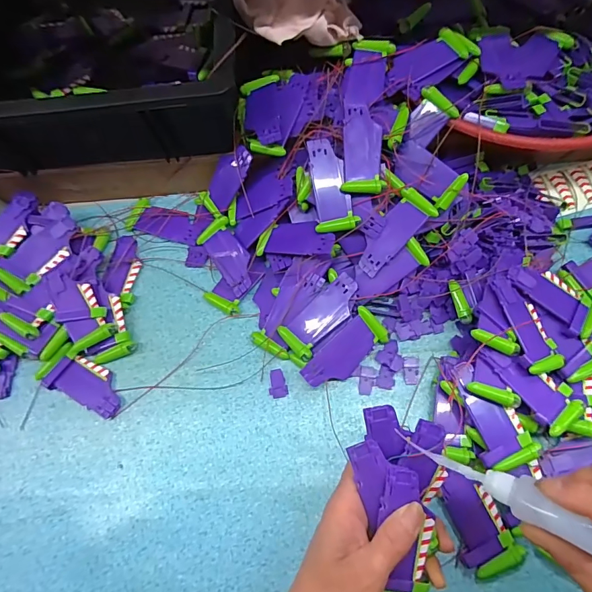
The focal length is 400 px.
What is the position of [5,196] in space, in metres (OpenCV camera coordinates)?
(-0.326, -0.113, 0.483)

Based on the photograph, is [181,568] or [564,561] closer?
[564,561]

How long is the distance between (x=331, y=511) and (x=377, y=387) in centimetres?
13.5

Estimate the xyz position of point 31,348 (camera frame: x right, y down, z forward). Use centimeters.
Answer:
(-25.6, 5.1, 41.4)

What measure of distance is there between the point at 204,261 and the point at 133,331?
10.2 cm

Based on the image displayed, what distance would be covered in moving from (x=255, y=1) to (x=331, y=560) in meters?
0.48

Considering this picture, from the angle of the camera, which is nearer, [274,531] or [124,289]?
[274,531]

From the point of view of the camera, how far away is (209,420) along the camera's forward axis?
391mm

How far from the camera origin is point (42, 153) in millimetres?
418

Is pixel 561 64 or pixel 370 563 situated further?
pixel 561 64

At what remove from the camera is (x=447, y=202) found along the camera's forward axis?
0.38 m

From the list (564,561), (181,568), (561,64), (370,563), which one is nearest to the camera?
(564,561)

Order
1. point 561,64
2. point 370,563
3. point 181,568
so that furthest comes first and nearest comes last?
point 561,64 → point 181,568 → point 370,563

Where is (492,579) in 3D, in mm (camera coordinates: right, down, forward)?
(160, 229, 312)

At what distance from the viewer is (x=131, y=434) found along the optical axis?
395 mm

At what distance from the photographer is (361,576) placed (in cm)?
24.1

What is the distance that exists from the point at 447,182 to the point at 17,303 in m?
0.44

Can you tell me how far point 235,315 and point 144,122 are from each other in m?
0.20

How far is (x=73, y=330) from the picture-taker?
41.6cm

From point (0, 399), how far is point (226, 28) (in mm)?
418

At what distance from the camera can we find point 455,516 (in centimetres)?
32.9

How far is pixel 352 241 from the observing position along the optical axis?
1.322 feet

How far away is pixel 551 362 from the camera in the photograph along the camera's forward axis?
333 mm
